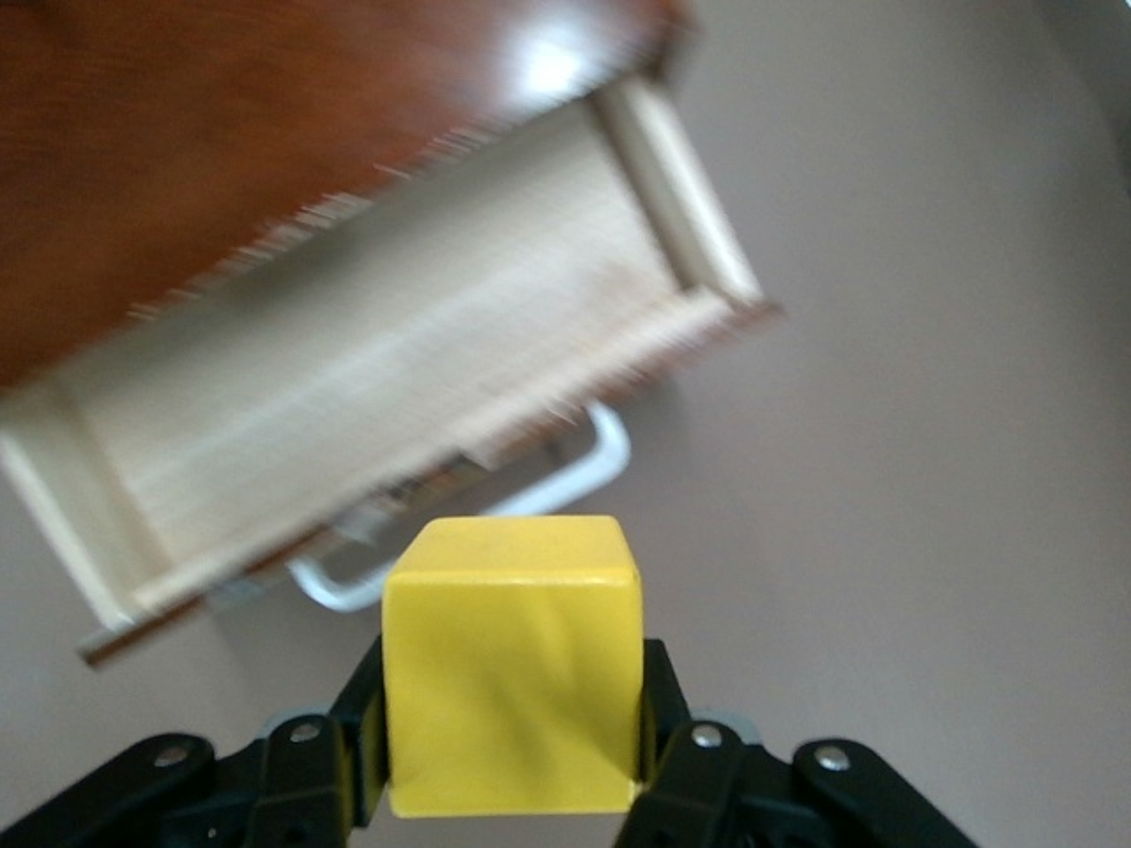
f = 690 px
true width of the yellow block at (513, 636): 4.9 cm
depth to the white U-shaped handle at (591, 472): 32.0 cm
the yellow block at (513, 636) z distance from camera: 12.9 cm
